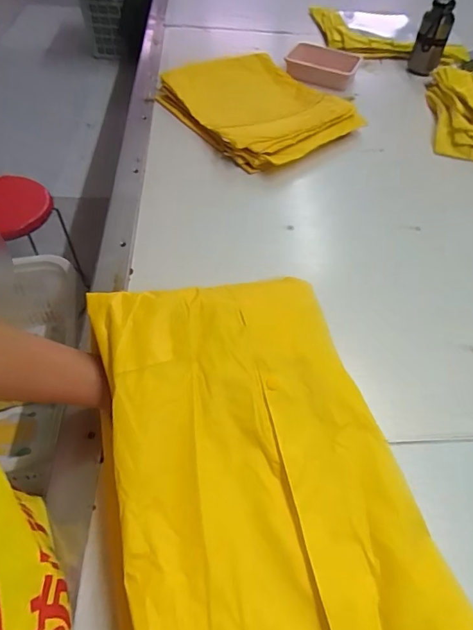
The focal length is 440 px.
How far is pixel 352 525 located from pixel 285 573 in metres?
0.067

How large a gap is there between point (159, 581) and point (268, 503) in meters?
0.102

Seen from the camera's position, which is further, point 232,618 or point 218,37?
point 218,37

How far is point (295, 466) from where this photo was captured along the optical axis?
1.315 ft

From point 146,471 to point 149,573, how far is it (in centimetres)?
7.4

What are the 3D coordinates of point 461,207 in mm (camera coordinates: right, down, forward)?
(428, -206, 820)

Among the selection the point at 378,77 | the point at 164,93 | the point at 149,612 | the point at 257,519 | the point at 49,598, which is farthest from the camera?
the point at 378,77

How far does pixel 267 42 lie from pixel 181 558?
131.5cm

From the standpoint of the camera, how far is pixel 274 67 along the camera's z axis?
970 millimetres

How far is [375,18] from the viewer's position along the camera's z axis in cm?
138.1

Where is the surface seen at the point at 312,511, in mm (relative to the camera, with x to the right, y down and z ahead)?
(65, 166, 387)

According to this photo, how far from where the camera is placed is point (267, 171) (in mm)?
797

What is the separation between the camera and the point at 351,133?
87.5cm

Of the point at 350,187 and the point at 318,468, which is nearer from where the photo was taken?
the point at 318,468

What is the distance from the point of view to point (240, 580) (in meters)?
0.367

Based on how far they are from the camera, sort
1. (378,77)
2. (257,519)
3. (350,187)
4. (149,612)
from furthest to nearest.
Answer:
(378,77) → (350,187) → (257,519) → (149,612)

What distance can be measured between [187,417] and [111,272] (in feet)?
1.044

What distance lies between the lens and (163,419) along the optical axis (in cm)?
40.6

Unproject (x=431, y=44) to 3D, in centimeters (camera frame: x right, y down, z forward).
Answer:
(49.5, -68.8, 106.8)

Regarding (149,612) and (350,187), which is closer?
(149,612)

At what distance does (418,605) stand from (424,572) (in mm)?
24

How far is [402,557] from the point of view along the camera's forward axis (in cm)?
37.0

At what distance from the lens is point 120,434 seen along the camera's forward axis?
0.401 m
